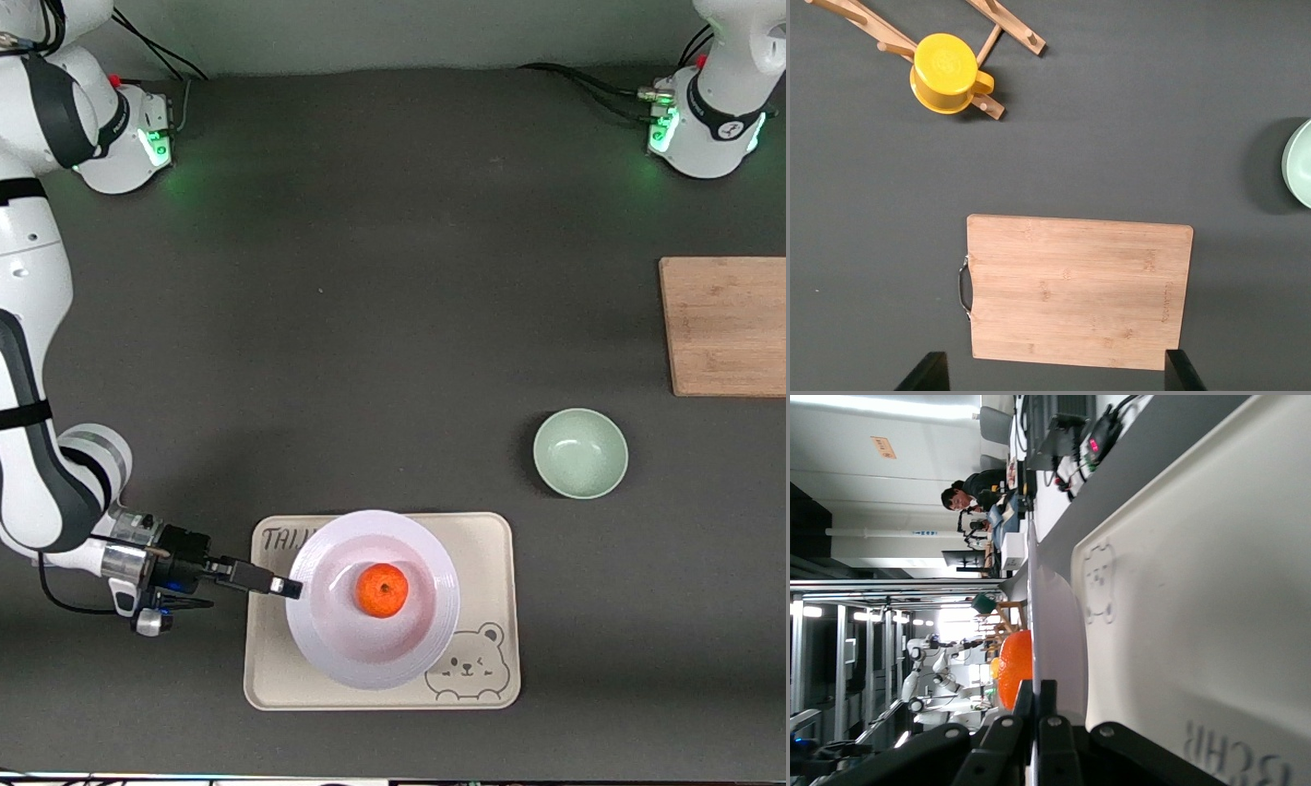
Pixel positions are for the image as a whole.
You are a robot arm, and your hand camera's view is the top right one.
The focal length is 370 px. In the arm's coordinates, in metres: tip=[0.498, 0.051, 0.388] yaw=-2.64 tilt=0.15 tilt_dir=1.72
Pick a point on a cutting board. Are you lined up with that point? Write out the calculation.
Cutting board: at (1078, 287)
Going straight down, the gripper lands at: (1088, 213)
Error right in the picture ≈ -0.015 m
Error up in the picture ≈ -0.111 m
Picture right, in the arm's axes = (cos(yaw), sin(yaw)) = (cos(-2.64), sin(-2.64)) = (-0.877, -0.481)
Picture up, in the arm's axes = (-sin(yaw), cos(yaw)) = (0.481, -0.877)
Move = error right × picture right + error up × picture up = -0.015 × (-0.877, -0.481) + (-0.111) × (0.481, -0.877) = (-0.040, 0.105) m
Target = tip + move = (0.498, 0.051) + (-0.040, 0.105) = (0.458, 0.156) m
Length of the move = √((-0.040)² + 0.105²) = 0.112 m
Lined up (within 0.02 m)? 0.112 ≥ 0.02, so no
